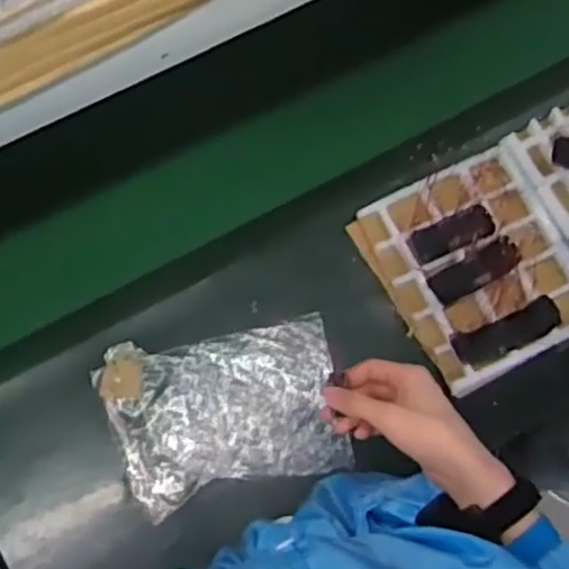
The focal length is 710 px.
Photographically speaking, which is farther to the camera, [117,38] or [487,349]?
[487,349]

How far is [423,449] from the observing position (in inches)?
20.76

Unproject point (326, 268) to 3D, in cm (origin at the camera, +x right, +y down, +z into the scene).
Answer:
(5.4, -2.1, 90.4)

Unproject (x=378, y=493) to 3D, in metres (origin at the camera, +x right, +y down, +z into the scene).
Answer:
(0.083, 0.185, 0.629)

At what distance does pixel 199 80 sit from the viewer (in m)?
0.875

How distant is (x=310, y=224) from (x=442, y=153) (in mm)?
190

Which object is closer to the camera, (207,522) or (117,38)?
(117,38)

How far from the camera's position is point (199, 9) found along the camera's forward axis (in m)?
0.466

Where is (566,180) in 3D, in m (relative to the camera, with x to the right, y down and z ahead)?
(0.356, -0.132, 0.890)

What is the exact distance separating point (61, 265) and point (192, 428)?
0.269 metres

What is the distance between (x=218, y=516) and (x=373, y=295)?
0.329 meters

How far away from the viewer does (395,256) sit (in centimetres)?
87.7

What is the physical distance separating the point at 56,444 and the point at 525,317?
0.582m

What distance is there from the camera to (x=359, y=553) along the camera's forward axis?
0.488m

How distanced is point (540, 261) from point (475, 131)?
0.191 m

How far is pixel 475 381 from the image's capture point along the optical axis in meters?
0.834

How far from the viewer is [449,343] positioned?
2.787 feet

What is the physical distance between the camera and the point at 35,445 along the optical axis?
864 millimetres

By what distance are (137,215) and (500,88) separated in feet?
1.634

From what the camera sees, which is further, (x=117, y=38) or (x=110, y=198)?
(x=110, y=198)

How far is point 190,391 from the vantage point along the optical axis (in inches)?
34.38
